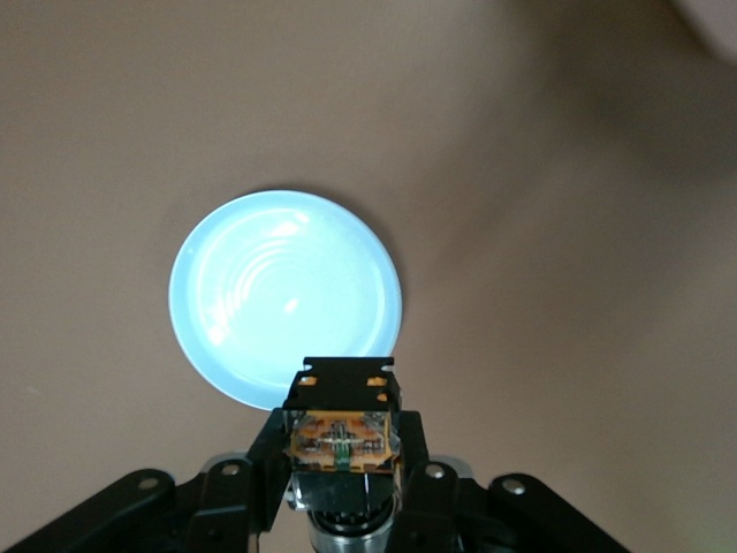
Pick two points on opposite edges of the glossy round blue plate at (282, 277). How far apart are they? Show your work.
True span ≈ 18.1 cm
Opposite edges: (179, 339), (380, 244)
Span in pixels = √((380 - 179)² + (339 - 244)²) = 222 px
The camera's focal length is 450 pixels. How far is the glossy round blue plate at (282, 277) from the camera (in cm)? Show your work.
Depth = focal length × true span / span in pixels = 450 × 18.1 / 222 = 36.7 cm
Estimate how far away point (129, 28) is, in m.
0.33
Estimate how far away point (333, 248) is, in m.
0.36
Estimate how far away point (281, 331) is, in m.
0.38
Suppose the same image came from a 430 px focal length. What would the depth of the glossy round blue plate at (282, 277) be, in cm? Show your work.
Depth = focal length × true span / span in pixels = 430 × 18.1 / 222 = 35.1 cm
